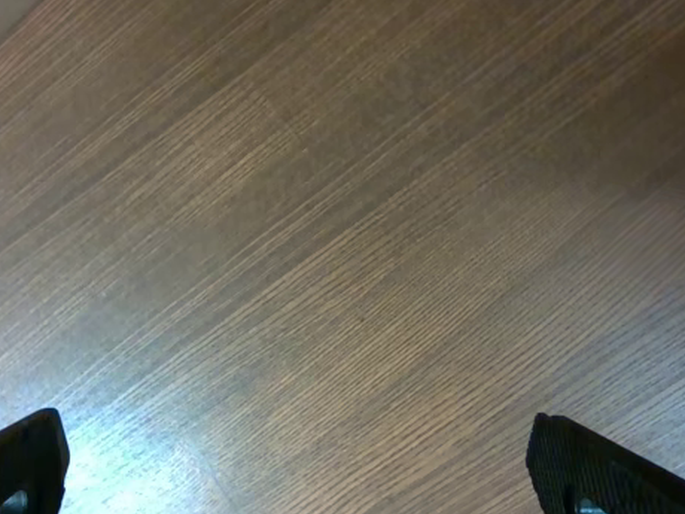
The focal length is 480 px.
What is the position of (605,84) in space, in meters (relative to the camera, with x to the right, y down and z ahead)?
(0.147, -0.097, 0.280)

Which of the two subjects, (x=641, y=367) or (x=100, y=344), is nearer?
(x=641, y=367)

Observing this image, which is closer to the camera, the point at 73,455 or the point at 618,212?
the point at 618,212

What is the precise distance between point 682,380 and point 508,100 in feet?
0.589

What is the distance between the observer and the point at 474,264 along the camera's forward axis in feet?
0.923

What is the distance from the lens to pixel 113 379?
29.7cm

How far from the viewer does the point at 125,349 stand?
0.297m

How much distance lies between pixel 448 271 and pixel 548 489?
195 millimetres

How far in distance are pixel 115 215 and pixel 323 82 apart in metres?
0.156

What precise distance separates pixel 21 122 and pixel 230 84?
14.8 centimetres

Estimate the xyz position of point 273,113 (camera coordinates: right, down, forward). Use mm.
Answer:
(-43, -88, 295)

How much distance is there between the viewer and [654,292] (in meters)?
0.273

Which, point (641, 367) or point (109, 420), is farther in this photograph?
point (109, 420)

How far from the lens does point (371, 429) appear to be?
0.283 meters

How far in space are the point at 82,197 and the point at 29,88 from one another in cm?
8.6

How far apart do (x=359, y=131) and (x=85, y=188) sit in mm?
181

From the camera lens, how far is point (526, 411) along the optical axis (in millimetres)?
276

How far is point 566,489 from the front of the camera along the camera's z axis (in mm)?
86

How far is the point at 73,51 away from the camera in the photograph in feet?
1.013

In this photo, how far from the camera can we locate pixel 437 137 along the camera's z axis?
28.6cm

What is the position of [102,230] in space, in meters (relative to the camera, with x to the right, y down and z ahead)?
(-0.156, -0.017, 0.302)
